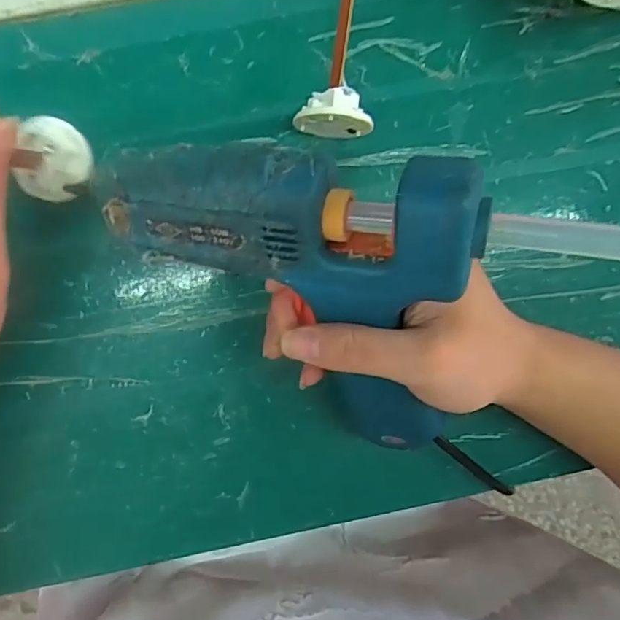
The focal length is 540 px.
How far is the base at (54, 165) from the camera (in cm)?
25.8
